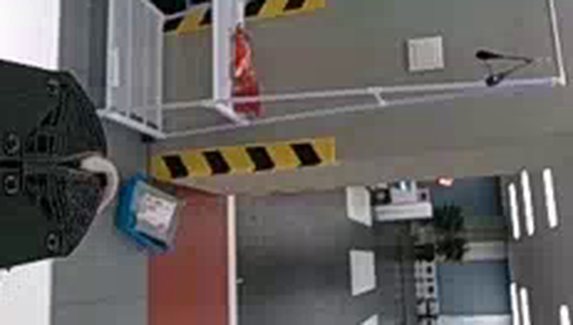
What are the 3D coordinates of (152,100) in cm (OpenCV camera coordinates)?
(-55.2, -25.6, 221.6)

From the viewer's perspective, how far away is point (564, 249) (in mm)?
7445

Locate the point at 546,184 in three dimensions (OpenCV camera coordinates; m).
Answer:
(4.042, 0.345, 8.311)

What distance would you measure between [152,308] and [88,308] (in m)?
0.464

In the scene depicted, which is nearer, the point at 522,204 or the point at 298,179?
the point at 298,179

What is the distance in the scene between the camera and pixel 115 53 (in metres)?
1.972

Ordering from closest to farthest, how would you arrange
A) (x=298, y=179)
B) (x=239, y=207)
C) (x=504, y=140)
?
(x=504, y=140)
(x=298, y=179)
(x=239, y=207)

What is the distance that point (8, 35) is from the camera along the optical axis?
1.722ft

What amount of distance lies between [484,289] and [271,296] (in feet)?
42.009

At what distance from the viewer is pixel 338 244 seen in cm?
594.8

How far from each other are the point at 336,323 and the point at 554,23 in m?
4.384

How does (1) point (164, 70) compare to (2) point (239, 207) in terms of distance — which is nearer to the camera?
(1) point (164, 70)

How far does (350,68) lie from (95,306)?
50.73 inches

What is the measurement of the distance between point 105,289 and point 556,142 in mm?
1729

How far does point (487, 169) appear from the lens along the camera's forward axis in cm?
245.6

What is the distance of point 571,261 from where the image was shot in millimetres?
7067

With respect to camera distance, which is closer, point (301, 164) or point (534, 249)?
point (301, 164)

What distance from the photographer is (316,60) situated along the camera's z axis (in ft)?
6.972

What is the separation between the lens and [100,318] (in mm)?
1921

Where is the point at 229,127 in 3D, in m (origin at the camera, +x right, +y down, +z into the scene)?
(-0.225, -0.137, 2.125)

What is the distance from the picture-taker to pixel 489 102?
1.886m

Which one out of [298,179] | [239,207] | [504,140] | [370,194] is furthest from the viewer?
[370,194]

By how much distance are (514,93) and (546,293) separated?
8615 millimetres
